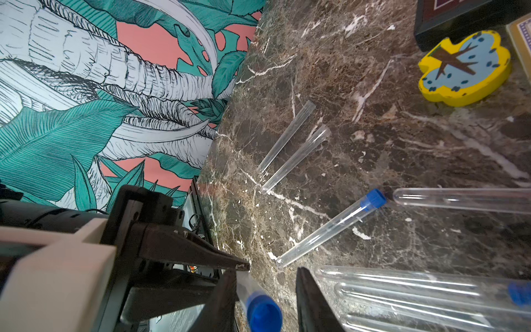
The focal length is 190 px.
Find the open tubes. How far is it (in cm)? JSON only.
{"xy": [287, 134], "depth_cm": 31.6}
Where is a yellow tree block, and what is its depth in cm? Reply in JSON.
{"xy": [465, 69], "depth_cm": 14.3}
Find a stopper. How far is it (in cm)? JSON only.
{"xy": [263, 312], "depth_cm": 8.6}
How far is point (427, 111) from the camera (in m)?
0.168
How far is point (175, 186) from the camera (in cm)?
70.5
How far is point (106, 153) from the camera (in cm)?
56.7
